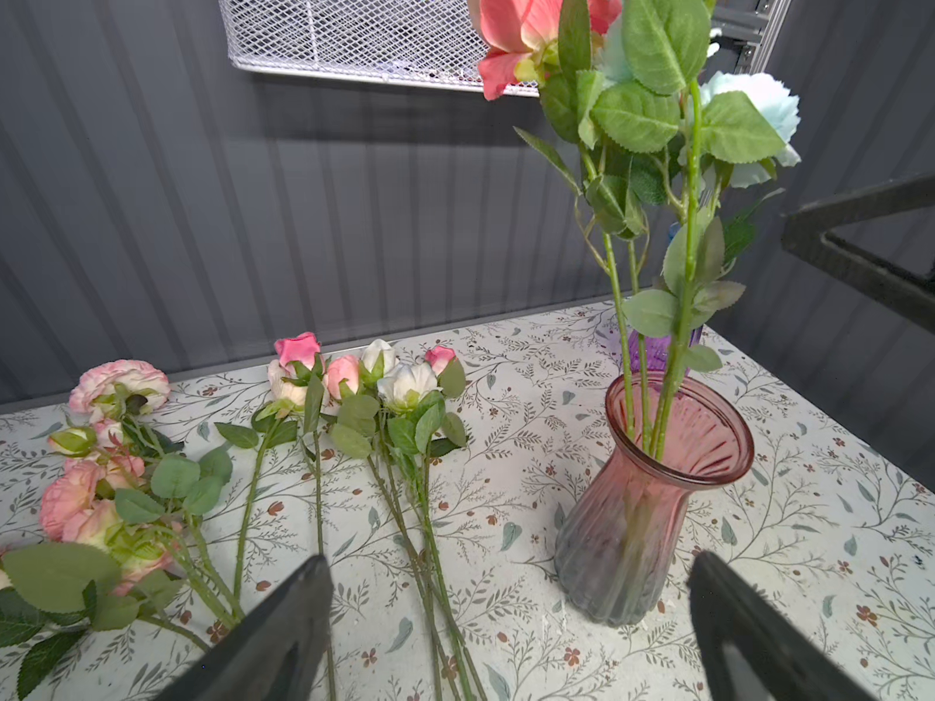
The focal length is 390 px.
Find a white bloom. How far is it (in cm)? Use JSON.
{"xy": [402, 388], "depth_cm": 48.6}
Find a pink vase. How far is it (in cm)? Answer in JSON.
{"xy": [616, 541], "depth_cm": 30.6}
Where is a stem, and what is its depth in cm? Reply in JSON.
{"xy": [165, 624], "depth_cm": 31.9}
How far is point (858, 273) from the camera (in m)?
0.16
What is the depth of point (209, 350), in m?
0.57
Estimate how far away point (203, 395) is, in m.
0.52
